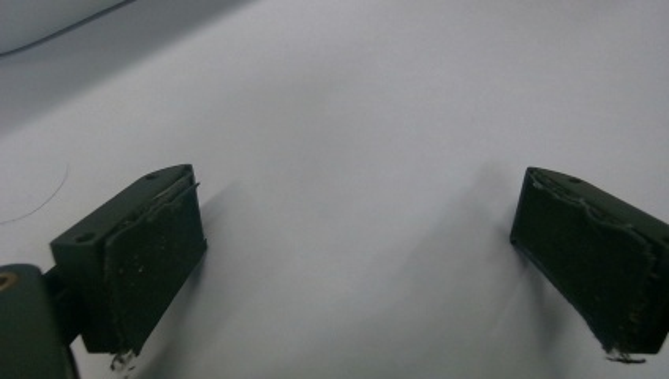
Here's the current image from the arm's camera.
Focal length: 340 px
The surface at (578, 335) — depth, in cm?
The camera is separated from the surface at (578, 335) by 8.9 centimeters.

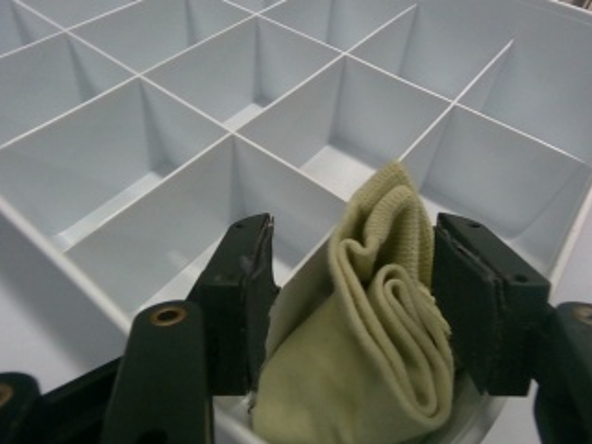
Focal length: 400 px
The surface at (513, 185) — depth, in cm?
The camera is separated from the surface at (513, 185) by 18.2 centimeters.

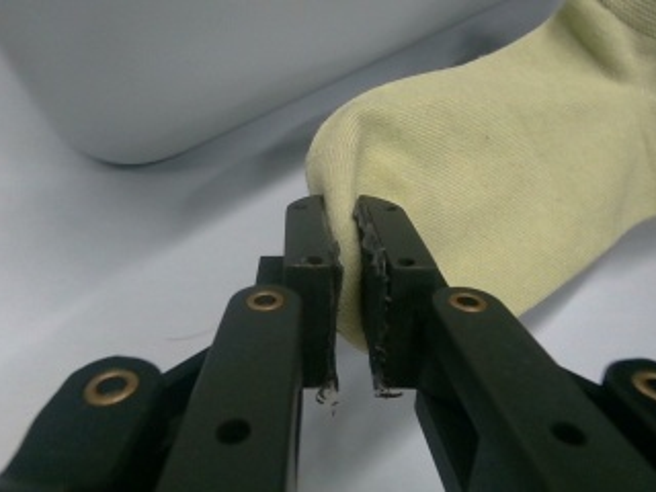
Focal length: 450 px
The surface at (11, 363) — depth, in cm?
The camera is separated from the surface at (11, 363) by 11.8 centimeters.

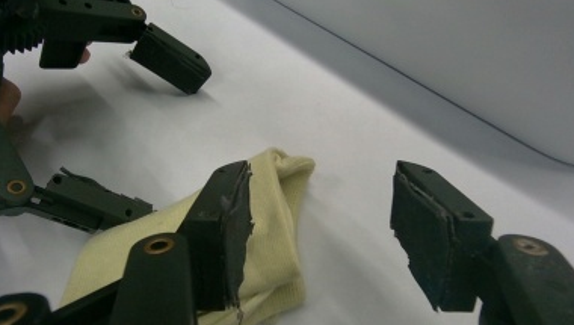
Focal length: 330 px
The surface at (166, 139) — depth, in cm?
The camera is separated from the surface at (166, 139) by 18.5 centimeters.

